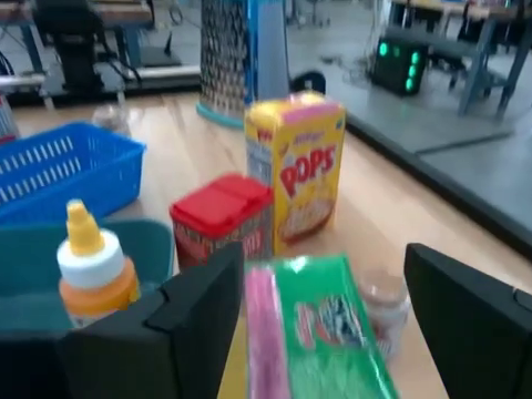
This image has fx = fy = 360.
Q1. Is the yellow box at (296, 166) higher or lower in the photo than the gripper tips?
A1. higher

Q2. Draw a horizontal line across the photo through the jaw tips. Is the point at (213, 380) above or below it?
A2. below

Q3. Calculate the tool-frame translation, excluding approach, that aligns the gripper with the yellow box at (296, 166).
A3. left 0.9 centimeters; down 2.1 centimeters

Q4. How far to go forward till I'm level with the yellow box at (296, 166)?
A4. ~18.0 centimeters

